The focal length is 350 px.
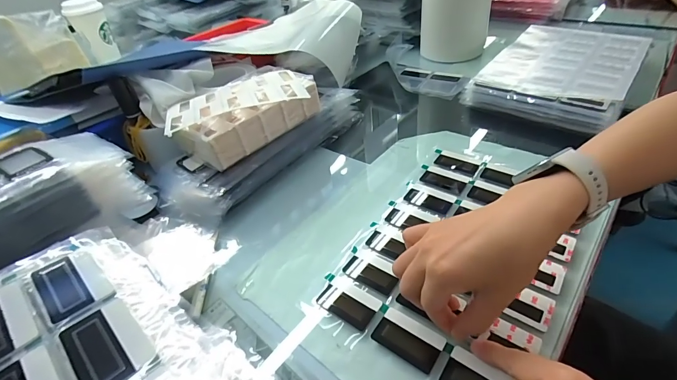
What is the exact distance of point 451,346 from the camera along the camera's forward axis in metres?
0.28

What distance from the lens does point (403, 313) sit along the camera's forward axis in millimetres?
306

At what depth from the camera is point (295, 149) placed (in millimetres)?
492

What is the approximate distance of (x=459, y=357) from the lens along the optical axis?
273 mm

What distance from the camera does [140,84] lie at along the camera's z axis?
1.545 ft

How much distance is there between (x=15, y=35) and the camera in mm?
686

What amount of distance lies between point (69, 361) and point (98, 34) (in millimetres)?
984

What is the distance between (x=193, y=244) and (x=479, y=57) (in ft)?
2.15

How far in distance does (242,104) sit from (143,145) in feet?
0.59

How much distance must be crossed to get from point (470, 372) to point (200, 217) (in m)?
0.32

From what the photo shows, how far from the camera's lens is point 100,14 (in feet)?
2.88

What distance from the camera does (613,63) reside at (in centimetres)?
55.2

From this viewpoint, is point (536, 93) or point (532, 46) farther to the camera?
point (532, 46)

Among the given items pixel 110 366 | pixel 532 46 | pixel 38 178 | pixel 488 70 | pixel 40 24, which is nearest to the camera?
pixel 110 366

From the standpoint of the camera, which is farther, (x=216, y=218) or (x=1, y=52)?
(x=1, y=52)

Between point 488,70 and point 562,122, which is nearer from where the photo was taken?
point 562,122

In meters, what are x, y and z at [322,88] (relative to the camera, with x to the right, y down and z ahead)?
(-0.026, -0.172, 0.582)

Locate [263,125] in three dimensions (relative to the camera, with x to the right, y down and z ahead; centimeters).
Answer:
(-9.6, -8.3, 44.3)

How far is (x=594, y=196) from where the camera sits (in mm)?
243

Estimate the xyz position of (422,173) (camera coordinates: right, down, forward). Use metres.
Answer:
(0.110, -0.021, 0.447)

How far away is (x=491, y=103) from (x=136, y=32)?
1001 mm

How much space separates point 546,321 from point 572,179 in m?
0.12

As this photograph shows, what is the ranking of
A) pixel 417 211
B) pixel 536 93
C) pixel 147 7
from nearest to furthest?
1. pixel 417 211
2. pixel 536 93
3. pixel 147 7
